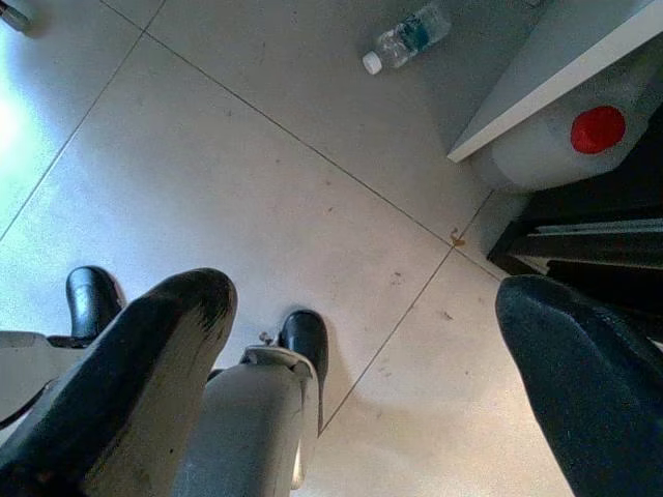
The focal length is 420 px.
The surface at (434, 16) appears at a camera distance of 604 mm.
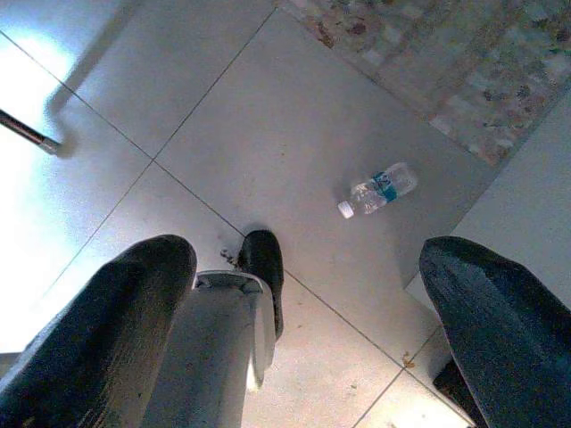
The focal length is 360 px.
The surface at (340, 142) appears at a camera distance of 640 mm.
